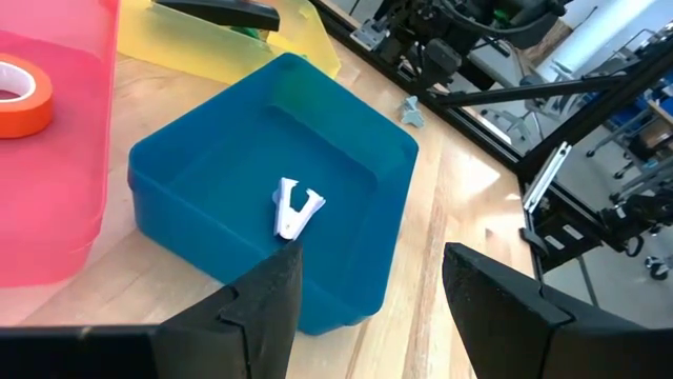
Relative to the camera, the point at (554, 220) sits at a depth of 71 cm.
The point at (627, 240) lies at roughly 70 cm from the camera.
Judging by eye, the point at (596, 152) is 449 cm from the camera.
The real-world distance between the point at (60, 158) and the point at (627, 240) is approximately 93 cm.
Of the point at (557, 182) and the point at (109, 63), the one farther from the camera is the point at (557, 182).
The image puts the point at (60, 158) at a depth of 24 cm.
